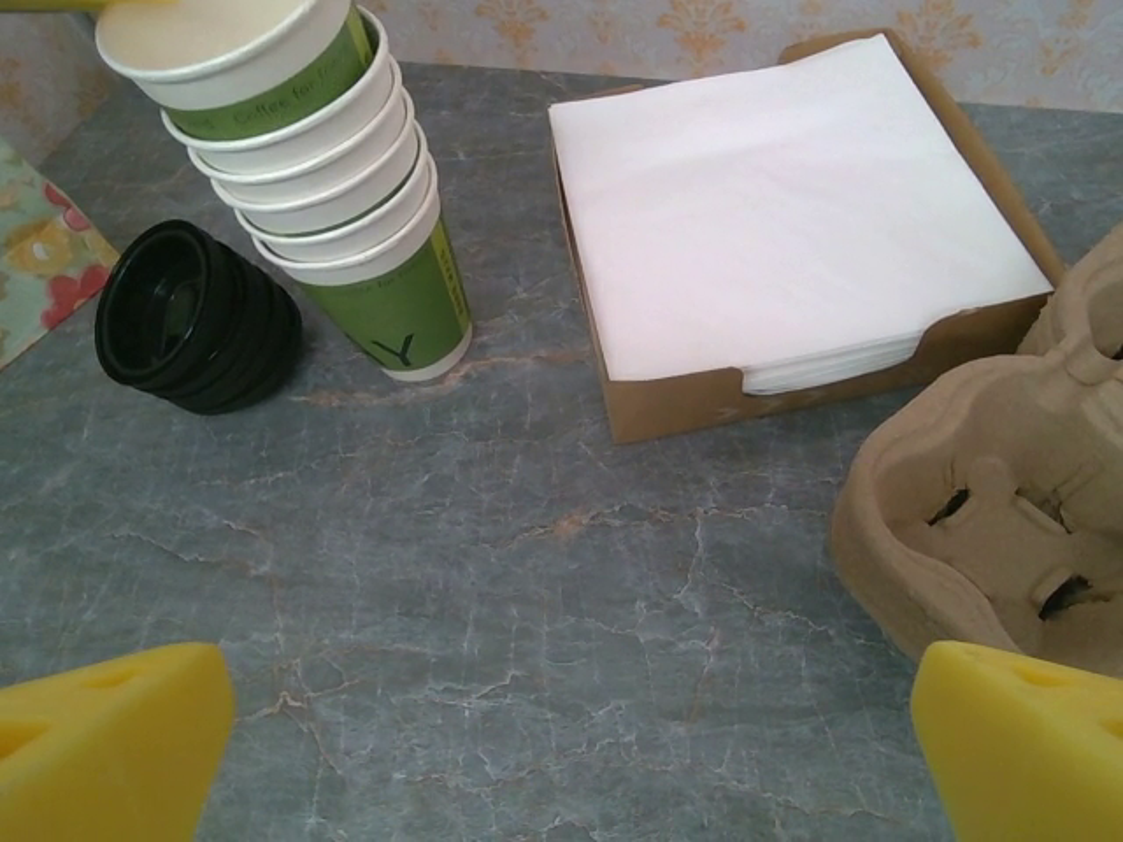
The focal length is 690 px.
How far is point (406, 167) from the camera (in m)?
0.278
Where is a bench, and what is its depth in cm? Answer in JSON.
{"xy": [529, 581], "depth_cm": 32.0}
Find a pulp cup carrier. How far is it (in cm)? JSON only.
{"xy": [1001, 493], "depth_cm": 25.9}
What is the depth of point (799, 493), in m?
0.321
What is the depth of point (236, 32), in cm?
21.3
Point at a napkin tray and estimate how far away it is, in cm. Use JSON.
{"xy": [790, 195], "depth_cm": 35.1}
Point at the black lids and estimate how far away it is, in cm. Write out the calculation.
Position in the image: (195, 316)
Edges: (164, 398), (236, 254)
Span in pixels = sqrt((236 - 164)^2 + (398 - 254)^2) = 161 px
Actual span: about 8.6 cm
Depth = focal length * actual span / span in pixels = 690 * 8.6 / 161 = 36.9 cm
